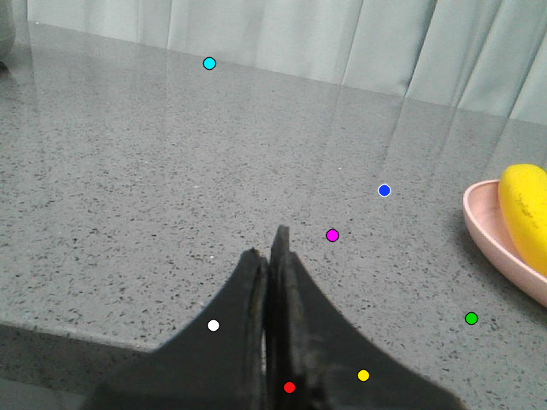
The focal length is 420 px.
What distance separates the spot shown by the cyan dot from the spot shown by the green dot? approximately 23.9 inches
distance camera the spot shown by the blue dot approximately 14.8 inches
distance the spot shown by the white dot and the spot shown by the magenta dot approximately 8.7 inches
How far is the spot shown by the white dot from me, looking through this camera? approximately 3.0 inches
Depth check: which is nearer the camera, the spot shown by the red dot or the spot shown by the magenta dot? the spot shown by the red dot
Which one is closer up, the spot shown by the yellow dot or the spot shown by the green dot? the spot shown by the yellow dot
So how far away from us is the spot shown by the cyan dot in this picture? approximately 28.5 inches
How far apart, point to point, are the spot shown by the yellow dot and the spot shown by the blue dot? approximately 12.8 inches
